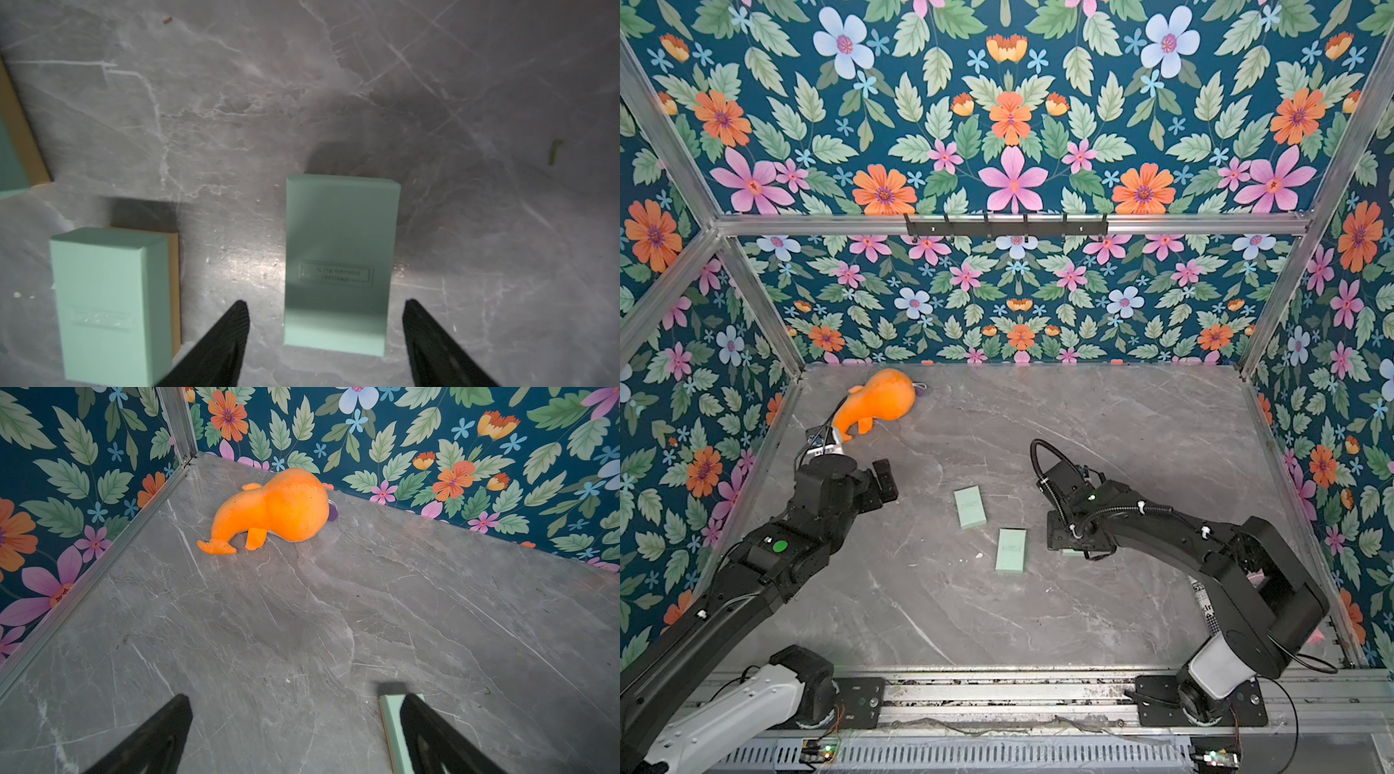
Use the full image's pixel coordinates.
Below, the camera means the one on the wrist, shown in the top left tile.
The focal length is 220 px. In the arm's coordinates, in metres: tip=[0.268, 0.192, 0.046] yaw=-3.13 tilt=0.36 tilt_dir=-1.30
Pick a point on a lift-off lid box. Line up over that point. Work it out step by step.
Lift-off lid box: pixel (338, 261)
Going straight down, the gripper lands at: (322, 302)
Error right in the picture ≈ 0.008 m
Error up in the picture ≈ 0.020 m
Picture right, in the arm's axes = (cos(yaw), sin(yaw)) = (cos(-3.13), sin(-3.13)) = (-1.000, -0.012)
Picture up, in the arm's axes = (-sin(yaw), cos(yaw)) = (0.012, -1.000)
Move = error right × picture right + error up × picture up = 0.008 × (-1.000, -0.012) + 0.020 × (0.012, -1.000) = (-0.008, -0.020) m
Target = tip + move = (0.268, 0.192) + (-0.008, -0.020) = (0.260, 0.172) m
Distance to move = √((-0.008)² + (-0.020)²) = 0.022 m
Lined up before moving (within 0.02 m)? 0.022 ≥ 0.02, so no
